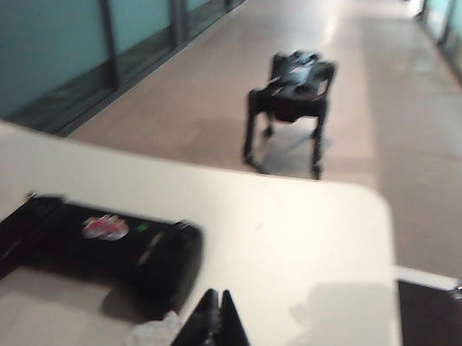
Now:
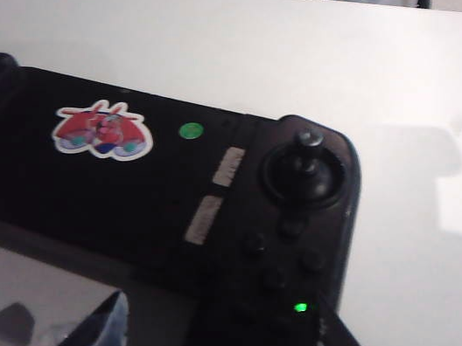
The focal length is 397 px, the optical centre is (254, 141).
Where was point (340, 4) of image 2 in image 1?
[220, 171]
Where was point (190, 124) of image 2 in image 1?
[142, 225]
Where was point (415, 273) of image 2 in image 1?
[225, 280]
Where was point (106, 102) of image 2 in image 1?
[108, 215]
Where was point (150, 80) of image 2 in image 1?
[122, 208]
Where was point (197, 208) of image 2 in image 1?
[143, 253]
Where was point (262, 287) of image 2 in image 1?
[163, 271]
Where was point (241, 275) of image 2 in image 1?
[157, 268]
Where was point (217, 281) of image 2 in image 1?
[149, 271]
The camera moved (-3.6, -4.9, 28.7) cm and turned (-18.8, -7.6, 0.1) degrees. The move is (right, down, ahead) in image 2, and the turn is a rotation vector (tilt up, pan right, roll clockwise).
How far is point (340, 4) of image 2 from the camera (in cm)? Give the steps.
In image 1: (220, 171)
Lens distortion: small
With the camera's turn undone = (220, 171) rotated by (18.8, 7.6, -0.1) degrees = (273, 38)
Shift in x = 273 − 340 = -67 px
Pixels from centre = 273 − 254 = 19 px
Depth = (focal length × move right − pixels from centre × move ahead) ÷ shift = (397 × (-3.6) − 19 × 28.7) ÷ (-67) = (-1429.2 − 545.3) ÷ (-67) = -1974.5 ÷ (-67) = 29.5 cm
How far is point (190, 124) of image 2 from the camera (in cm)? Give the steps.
In image 1: (142, 225)
Lens distortion: small
With the camera's turn undone = (142, 225) rotated by (18.8, 7.6, -0.1) degrees = (199, 93)
Shift in y = 93 − 124 = -31 px
Pixels from centre = 93 − 141 = -48 px
Depth = (focal length × move down − pixels from centre × move ahead) ÷ shift = (397 × (-4.9) − (-48) × 28.7) ÷ (-31) = (-1945.3 − (-1377.6)) ÷ (-31) = -567.7 ÷ (-31) = 18.3 cm
